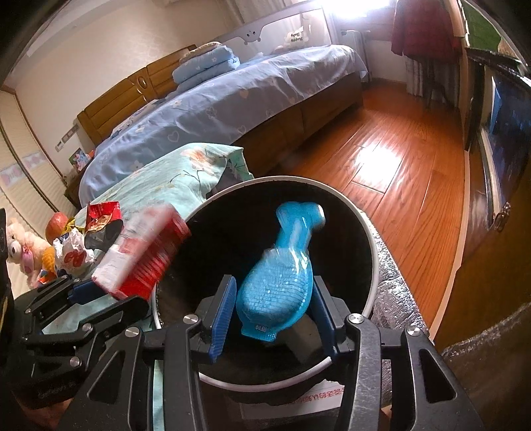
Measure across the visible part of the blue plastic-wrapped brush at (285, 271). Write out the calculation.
True span ≈ 3.5 cm
Edges: (259, 259), (313, 285)
Span in pixels = √((313 − 259)² + (285 − 259)²) = 60 px
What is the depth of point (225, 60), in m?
1.19
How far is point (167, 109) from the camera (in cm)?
53.8
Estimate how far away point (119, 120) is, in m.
1.60
